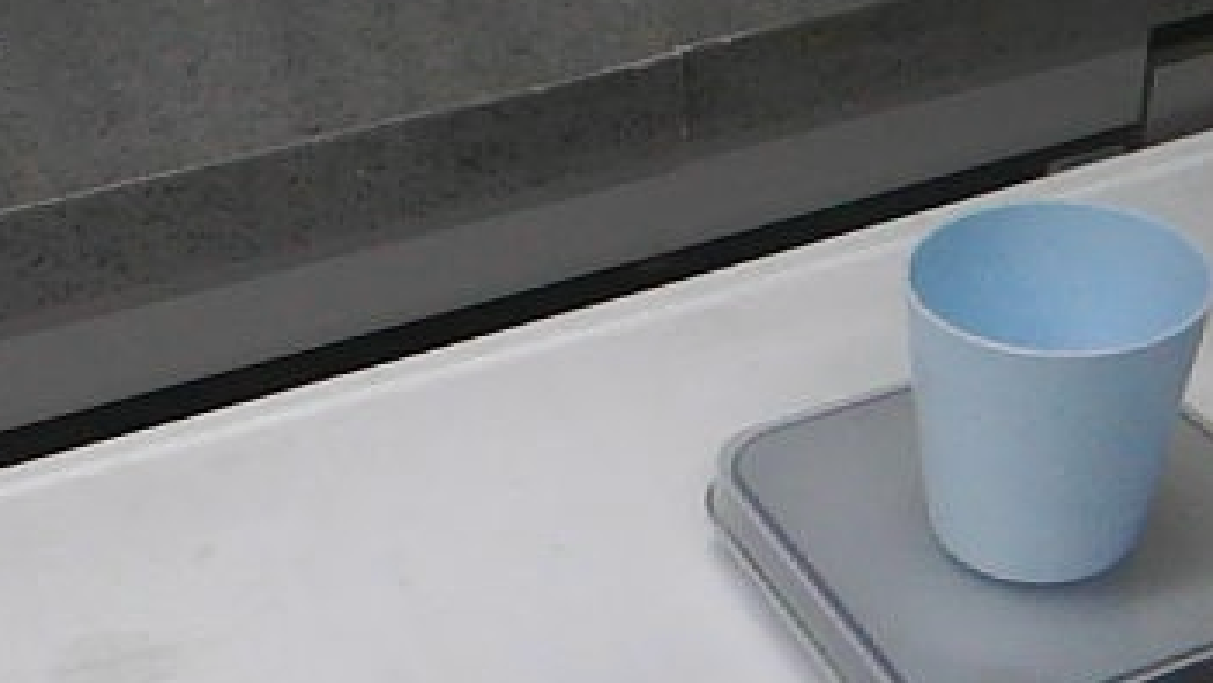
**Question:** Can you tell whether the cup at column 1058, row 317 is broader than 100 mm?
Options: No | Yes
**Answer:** No

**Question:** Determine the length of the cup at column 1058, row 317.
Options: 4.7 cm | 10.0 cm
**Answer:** 10.0 cm

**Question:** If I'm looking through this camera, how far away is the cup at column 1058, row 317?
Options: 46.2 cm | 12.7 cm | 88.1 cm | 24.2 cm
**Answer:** 46.2 cm

